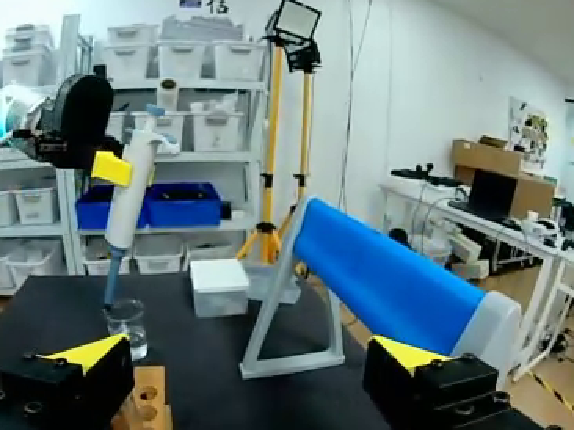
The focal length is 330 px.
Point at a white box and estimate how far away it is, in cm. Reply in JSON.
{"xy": [218, 280], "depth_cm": 62.4}
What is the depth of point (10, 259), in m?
1.702
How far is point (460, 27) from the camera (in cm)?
254.8
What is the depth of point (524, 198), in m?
2.235
